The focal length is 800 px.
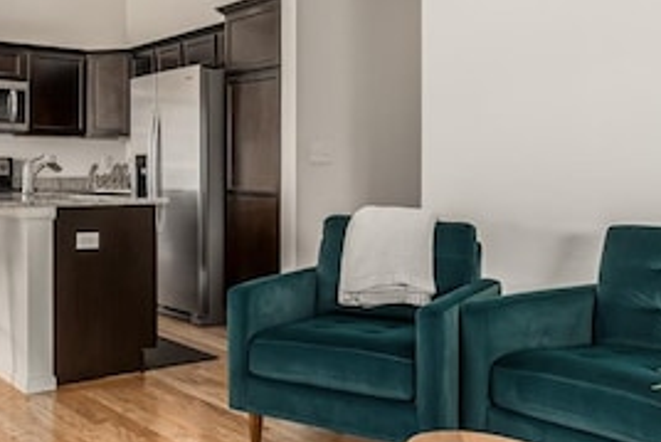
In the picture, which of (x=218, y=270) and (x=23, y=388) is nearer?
(x=23, y=388)

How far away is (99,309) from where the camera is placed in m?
4.00

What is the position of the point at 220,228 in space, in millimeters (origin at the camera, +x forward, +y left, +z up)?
(5380, 748, -47)

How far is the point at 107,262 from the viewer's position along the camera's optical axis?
4.01 metres

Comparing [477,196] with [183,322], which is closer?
[477,196]

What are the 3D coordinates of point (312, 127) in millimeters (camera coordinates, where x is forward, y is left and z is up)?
(4630, 120, 540)

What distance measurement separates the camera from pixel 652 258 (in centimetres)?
302

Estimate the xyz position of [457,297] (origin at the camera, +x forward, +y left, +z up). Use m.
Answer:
(2.95, -0.41, -0.25)

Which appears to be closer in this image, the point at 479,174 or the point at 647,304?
the point at 647,304

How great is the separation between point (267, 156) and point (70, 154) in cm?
253

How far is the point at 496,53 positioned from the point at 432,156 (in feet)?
1.90

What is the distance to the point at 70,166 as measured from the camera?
22.2ft

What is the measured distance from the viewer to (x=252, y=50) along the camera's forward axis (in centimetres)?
507

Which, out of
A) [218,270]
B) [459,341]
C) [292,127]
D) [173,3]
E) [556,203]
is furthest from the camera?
[173,3]

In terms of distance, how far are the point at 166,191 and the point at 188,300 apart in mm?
766

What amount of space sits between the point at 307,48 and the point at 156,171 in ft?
5.32

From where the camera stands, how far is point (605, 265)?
10.3 feet

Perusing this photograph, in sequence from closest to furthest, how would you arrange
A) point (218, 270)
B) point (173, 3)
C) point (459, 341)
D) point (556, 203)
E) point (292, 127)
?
point (459, 341) < point (556, 203) < point (292, 127) < point (218, 270) < point (173, 3)

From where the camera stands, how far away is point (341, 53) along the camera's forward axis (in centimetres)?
481

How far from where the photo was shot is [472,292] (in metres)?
3.09

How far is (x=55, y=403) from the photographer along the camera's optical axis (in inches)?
141

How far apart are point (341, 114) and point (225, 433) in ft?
7.05

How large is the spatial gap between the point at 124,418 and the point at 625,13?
2569mm
